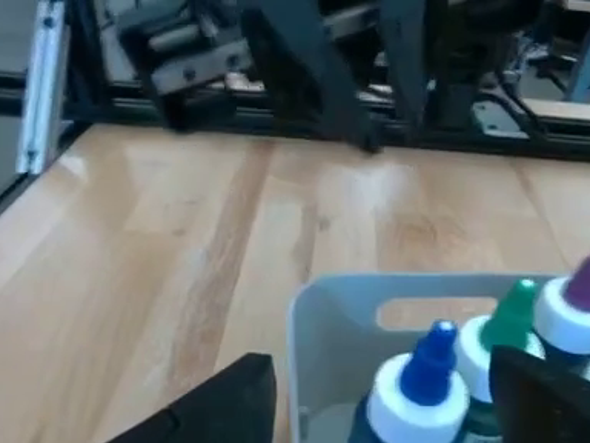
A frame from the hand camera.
From the current fingertip position, the blue-tipped bottle at (412, 409) is reached by moving 1.0 centimeters to the right, 2.7 centimeters down and 2.1 centimeters forward.
